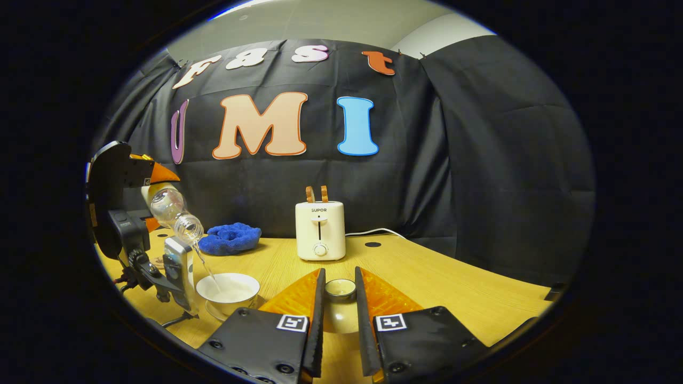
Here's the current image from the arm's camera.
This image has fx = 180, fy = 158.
I want the one farther from the camera, the spot at pixel (405, 72) or the spot at pixel (465, 191).
the spot at pixel (405, 72)
How far does the camera sit from the spot at pixel (312, 96)? Round it. Spell it out.
sixty-four centimetres
Say the depth of the spot at pixel (241, 182). Round it. Spell it out.
sixty centimetres
Along the viewing direction, how far away is the spot at pixel (427, 183)? Round it. Spell it out.
sixty-nine centimetres
Not the pixel distance, the real one: how far is the spot at pixel (267, 225) from the spot at pixel (465, 191)? Round it. Spell it out.
eighty-seven centimetres
Find the distance between the spot at pixel (267, 225) and the camera. Round it. Spell it out.
sixty-six centimetres
What's the range from the camera to the spot at pixel (450, 305)? Round it. Spell it out.
seventeen centimetres
